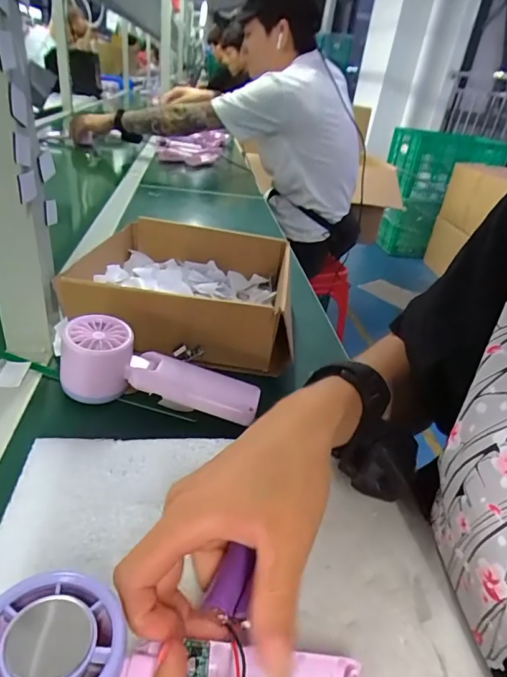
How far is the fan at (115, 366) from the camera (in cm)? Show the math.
Edges: (60, 362), (260, 390)
Physical size ≈ 16.8 cm
Size in pixels = √((260 - 60)² + (390 - 362)²) = 202 px
Focal length ≈ 440 px
Distance = focal length × physical size / size in pixels = 440 × 16.8 / 202 = 36.6 cm
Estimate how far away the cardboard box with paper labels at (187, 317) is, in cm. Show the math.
Edges: (53, 279), (291, 318)
Physical size ≈ 26.7 cm
Size in pixels = √((291 - 53)² + (318 - 279)²) = 241 px
Distance = focal length × physical size / size in pixels = 440 × 26.7 / 241 = 48.7 cm
